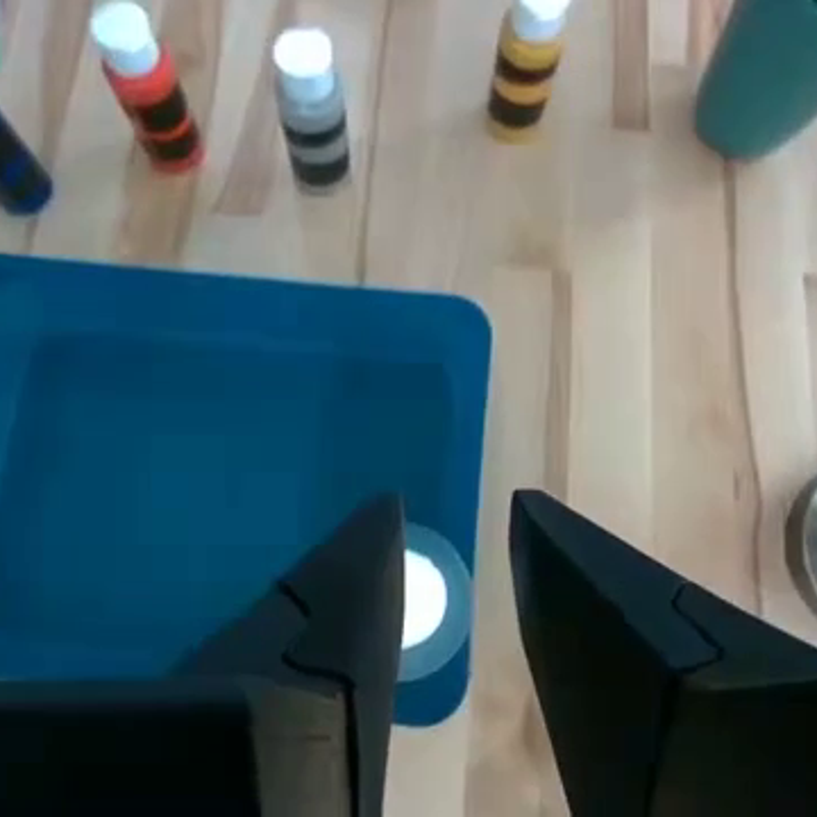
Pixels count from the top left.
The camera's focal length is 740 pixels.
To push the dark teal bottle at [797, 48] closer to the small red bottle at [141, 71], which way in the camera image should the gripper shove it, right or left?
Answer: left
If the picture were reflected across its vertical centre line, is the dark teal bottle at [797, 48] then to the left or right of the small red bottle at [141, 71]?
Answer: left
